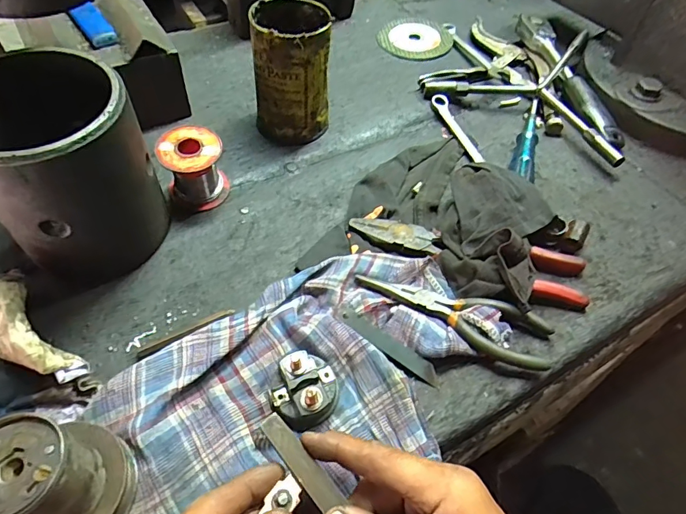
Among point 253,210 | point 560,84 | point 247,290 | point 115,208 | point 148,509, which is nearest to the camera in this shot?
point 148,509

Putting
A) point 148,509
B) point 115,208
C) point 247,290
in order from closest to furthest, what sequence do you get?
point 148,509, point 115,208, point 247,290

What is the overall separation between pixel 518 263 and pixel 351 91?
298mm

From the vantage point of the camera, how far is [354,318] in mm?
346

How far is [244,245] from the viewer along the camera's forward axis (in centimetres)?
39.7

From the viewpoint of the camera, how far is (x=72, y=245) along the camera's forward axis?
32.7 cm

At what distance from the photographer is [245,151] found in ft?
1.520

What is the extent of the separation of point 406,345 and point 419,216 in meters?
0.136

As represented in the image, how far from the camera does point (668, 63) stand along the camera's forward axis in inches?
19.80

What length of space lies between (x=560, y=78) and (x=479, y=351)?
39.1 centimetres

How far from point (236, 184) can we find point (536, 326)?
0.962 feet

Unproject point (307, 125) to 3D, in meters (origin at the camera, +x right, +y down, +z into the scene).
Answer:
(-0.036, -0.132, 0.461)

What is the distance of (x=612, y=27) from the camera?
56.0cm

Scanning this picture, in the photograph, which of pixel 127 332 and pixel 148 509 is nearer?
pixel 148 509

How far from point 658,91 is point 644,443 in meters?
1.070

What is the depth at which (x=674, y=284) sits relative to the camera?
0.397m

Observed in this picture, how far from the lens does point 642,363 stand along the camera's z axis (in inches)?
48.37

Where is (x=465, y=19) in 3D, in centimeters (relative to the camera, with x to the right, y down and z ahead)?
(18.2, -35.2, 67.6)

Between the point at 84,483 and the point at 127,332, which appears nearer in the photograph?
the point at 84,483

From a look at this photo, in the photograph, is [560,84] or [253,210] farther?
[560,84]

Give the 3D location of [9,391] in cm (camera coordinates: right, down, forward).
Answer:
(-22.4, 9.0, 30.9)

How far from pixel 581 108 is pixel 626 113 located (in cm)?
4.5

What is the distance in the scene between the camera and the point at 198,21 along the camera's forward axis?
0.822 metres
